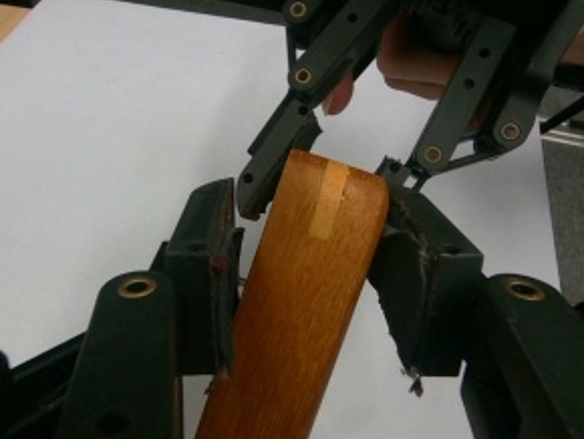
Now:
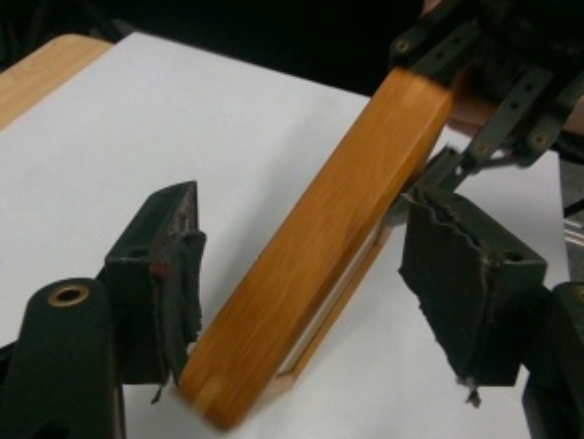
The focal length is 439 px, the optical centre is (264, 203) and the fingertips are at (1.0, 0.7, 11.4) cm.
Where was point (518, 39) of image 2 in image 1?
out of view
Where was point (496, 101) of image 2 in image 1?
[448, 55]
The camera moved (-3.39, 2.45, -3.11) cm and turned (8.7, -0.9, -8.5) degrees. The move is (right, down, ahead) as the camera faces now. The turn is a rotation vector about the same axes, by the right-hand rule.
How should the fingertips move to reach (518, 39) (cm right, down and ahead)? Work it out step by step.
In image 1: out of view, so can't triangulate
Depth by eye ≈ 18.5 cm
Right of the camera = (x - centre x) × depth / focal length = (518 - 264) × 18.5 / 439 = 10.7 cm
Down from the camera = (y - centre y) × depth / focal length = (39 - 203) × 18.5 / 439 = -6.9 cm
From the fingertips = (right, down, depth) - fingertips = (10.7, -6.9, 18.5) - (1.0, 0.7, 11.4) = (9.7, -7.6, 7.1) cm
Between the fingers? no
